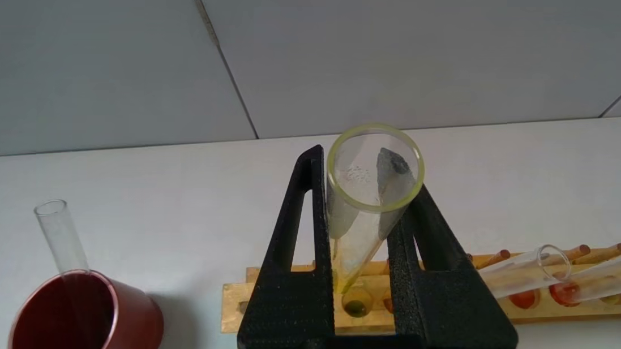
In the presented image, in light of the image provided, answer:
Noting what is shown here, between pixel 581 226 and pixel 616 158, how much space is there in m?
0.10

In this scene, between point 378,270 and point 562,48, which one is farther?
point 562,48

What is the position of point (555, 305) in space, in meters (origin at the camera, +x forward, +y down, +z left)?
(0.253, 0.094, -0.175)

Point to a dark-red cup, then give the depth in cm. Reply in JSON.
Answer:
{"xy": [80, 324], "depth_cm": 33.5}

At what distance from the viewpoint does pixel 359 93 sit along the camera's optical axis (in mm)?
375

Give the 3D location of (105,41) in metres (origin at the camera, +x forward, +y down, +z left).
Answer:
(0.312, -0.113, 0.174)

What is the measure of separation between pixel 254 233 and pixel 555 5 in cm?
34.3

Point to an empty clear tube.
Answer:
[61, 235]

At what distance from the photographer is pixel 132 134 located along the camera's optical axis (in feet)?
1.44

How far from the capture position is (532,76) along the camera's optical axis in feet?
1.17

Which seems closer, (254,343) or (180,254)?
(254,343)

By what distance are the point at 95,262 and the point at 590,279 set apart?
17.94 inches

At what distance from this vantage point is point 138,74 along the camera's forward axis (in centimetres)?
34.7

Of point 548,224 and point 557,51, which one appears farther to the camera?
point 548,224

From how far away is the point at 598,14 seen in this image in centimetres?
29.1

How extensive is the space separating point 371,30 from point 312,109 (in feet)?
0.39

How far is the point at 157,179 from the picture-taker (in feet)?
1.44

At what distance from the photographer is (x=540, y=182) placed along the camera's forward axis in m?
0.39

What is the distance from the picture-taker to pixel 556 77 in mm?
358
